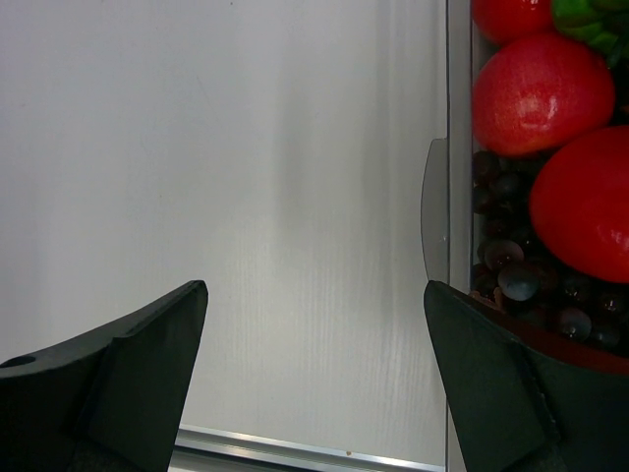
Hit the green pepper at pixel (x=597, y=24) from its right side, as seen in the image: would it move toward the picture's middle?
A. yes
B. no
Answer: A.
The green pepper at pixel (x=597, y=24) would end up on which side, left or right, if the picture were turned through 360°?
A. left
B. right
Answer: B.
